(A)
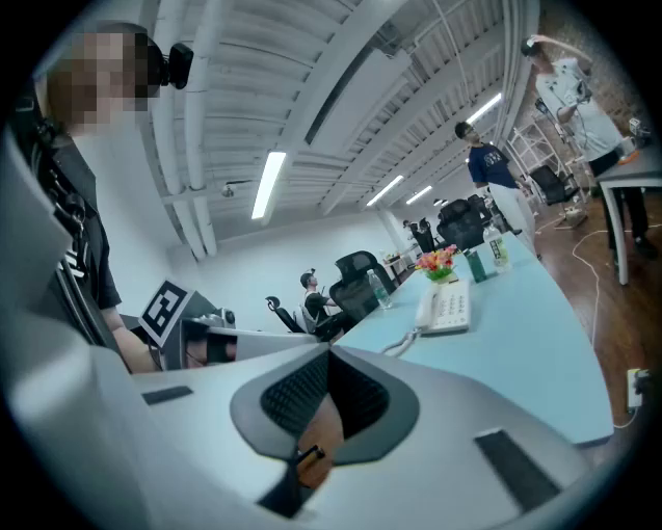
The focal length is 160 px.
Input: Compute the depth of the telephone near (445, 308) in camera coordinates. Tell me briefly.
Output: Somewhere near 0.40 m.
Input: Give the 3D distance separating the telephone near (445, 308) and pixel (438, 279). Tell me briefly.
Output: Around 0.19 m.
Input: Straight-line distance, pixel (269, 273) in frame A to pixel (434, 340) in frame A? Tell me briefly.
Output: Approximately 2.94 m.
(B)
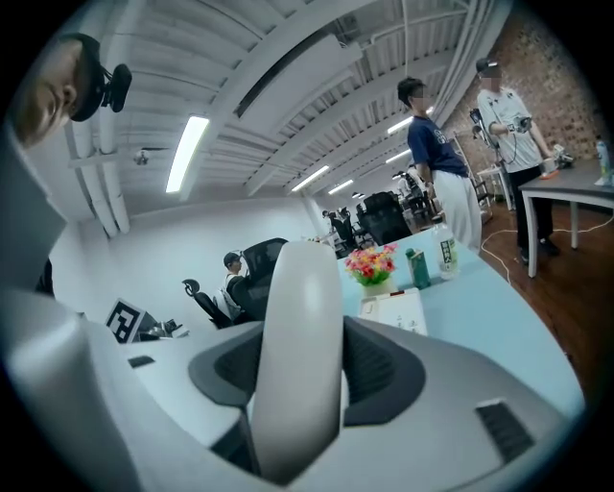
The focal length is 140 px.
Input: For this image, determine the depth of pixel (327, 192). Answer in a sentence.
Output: I'd say 4.74 m.
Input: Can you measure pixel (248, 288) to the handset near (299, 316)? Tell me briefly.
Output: Roughly 0.62 m in a straight line.
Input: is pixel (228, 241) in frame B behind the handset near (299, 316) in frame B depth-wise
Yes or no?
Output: yes
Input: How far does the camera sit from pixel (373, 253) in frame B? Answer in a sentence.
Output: It's about 0.41 m away.
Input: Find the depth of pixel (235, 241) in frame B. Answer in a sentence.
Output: I'd estimate 2.85 m.
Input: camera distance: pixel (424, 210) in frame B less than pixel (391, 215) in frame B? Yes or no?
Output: no
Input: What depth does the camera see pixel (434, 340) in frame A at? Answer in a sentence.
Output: I'd estimate 0.36 m.
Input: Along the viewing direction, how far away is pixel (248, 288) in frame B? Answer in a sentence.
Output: It's about 0.62 m away.
